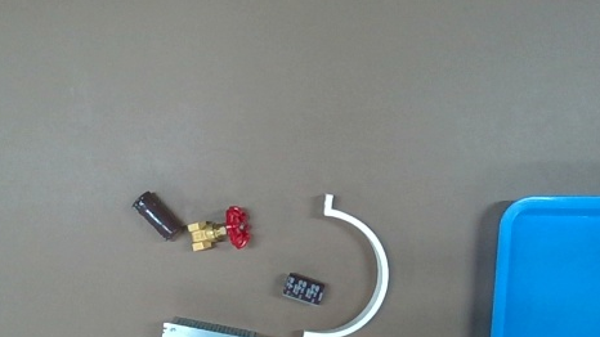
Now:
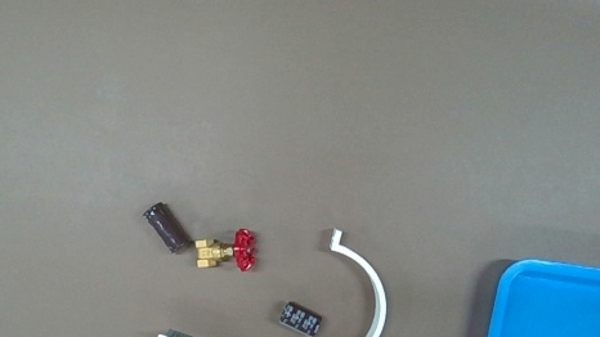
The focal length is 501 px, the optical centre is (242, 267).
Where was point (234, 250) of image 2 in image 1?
[227, 228]
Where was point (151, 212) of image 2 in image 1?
[139, 203]
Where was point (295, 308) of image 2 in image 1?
[296, 278]
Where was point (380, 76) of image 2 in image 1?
[351, 32]
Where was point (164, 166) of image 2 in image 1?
[146, 155]
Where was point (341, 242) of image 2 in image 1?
[334, 206]
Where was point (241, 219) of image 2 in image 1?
[230, 197]
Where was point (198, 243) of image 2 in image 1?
[191, 227]
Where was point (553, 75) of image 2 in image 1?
[529, 4]
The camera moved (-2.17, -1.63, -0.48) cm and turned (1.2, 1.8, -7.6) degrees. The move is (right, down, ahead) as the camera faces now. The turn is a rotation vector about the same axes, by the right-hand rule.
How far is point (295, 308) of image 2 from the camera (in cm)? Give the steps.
In image 1: (296, 278)
Lens distortion: small
Without the rotation = (296, 278) rotated by (-1.2, -1.8, 7.6) degrees = (278, 294)
Disparity in x = 278 − 295 = -17 px
Pixels from centre = 278 − 242 = 36 px
Depth = (focal length × move right − pixels from centre × move ahead) / disparity = (501 × (-2.17) − 36 × (-0.48)) / (-17) = (-1087.17 − (-17.28)) / (-17) = -1069.89 / (-17) = 62.9 cm
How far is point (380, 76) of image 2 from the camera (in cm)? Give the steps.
In image 1: (351, 32)
Lens distortion: small
Without the rotation = (351, 32) rotated by (-1.2, -1.8, 7.6) degrees = (363, 61)
Disparity in x = 363 − 380 = -17 px
Pixels from centre = 363 − 242 = 121 px
Depth = (focal length × move right − pixels from centre × move ahead) / disparity = (501 × (-2.17) − 121 × (-0.48)) / (-17) = (-1087.17 − (-58.08)) / (-17) = -1029.09 / (-17) = 60.5 cm
